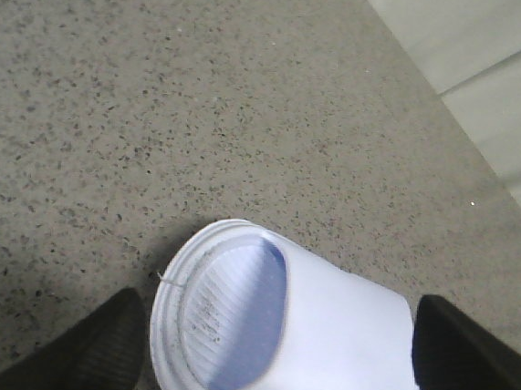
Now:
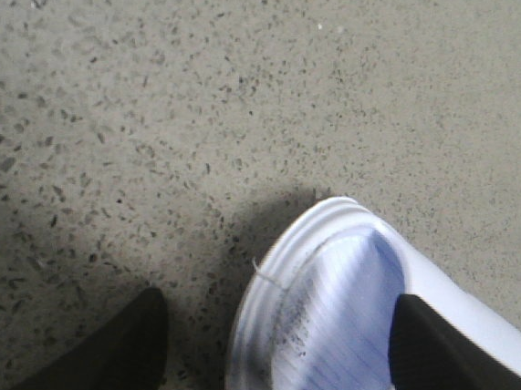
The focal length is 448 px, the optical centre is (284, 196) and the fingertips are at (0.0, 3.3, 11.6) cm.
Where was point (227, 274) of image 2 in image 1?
[149, 293]
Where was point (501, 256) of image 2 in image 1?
[411, 249]
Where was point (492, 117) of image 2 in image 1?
[374, 138]
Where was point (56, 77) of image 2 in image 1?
out of view
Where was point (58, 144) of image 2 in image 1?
[1, 218]
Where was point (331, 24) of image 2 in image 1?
[206, 96]
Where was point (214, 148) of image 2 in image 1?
[122, 201]
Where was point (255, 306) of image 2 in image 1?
[162, 303]
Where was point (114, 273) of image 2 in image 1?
[56, 302]
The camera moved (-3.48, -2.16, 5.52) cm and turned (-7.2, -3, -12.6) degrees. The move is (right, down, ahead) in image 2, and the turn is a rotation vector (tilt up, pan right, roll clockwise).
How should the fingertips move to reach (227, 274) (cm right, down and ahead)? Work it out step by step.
In image 1: (149, 293)
Lens distortion: small
Without the rotation = (149, 293) rotated by (7.2, 3, 12.6) degrees = (165, 207)
Shift in y = 207 - 274 = -67 px
Pixels from centre = 207 - 196 = 11 px
Depth = (focal length * move down - pixels from centre * move ahead) / shift = (448 * (-2.16) - 11 * 5.52) / (-67) = (-967.68 - 60.72) / (-67) = -1028.4 / (-67) = 15.3 cm
Right of the camera = (x - centre x) * depth / focal length = (227 - 284) * 15.3 / 448 = -1.9 cm
Down from the camera = (y - centre y) * depth / focal length = (274 - 196) * 15.3 / 448 = 2.7 cm
From the fingertips = (right, down, depth) - fingertips = (-1.9, 2.7, 15.3) - (0.0, 3.3, 11.6) = (-1.9, -0.6, 3.7) cm
Between the fingers? no
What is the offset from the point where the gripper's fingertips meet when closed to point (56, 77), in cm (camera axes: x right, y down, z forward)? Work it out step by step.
In image 1: out of view, so can't triangulate
Depth by eye ≈ 11.5 cm
Right of the camera = (x - centre x) * depth / focal length = (56 - 284) * 11.5 / 448 = -5.9 cm
Down from the camera = (y - centre y) * depth / focal length = (77 - 196) * 11.5 / 448 = -3.1 cm
From the fingertips = (right, down, depth) - fingertips = (-5.9, -3.1, 11.5) - (0.0, 3.3, 11.6) = (-5.9, -6.4, -0.1) cm
Between the fingers? no
